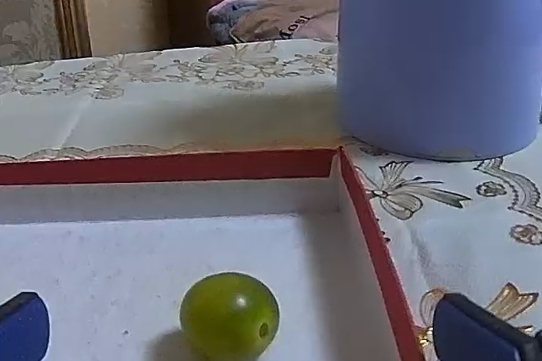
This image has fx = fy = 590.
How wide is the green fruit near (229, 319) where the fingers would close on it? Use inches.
1.3in

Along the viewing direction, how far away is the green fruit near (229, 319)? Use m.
0.191m

